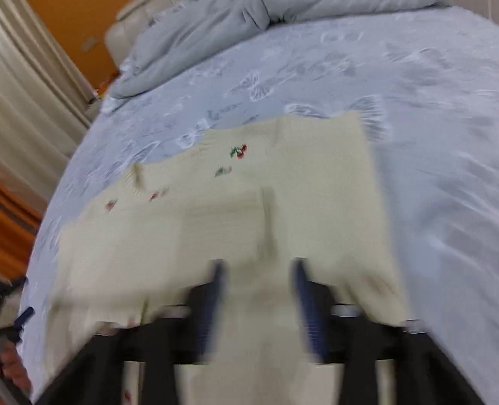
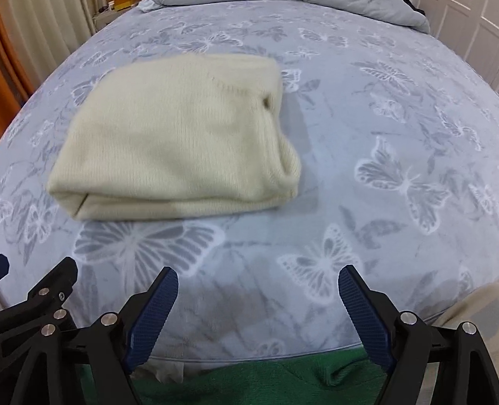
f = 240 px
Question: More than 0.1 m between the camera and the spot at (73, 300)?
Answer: yes

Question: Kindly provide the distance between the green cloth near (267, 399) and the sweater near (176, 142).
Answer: 0.218 m

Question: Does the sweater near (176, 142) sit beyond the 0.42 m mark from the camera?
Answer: no

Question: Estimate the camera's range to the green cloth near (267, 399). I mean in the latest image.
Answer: 0.135 m

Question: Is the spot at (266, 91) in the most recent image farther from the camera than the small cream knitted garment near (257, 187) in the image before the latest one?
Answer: no

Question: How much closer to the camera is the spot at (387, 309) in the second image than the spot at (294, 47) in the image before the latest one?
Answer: 0.386 m

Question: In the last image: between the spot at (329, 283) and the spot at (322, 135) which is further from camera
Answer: the spot at (322, 135)

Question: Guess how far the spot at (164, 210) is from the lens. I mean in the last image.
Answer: 0.203 m

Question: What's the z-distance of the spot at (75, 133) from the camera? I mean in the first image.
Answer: 1.379 m

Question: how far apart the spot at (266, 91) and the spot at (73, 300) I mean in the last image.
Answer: 0.265 m

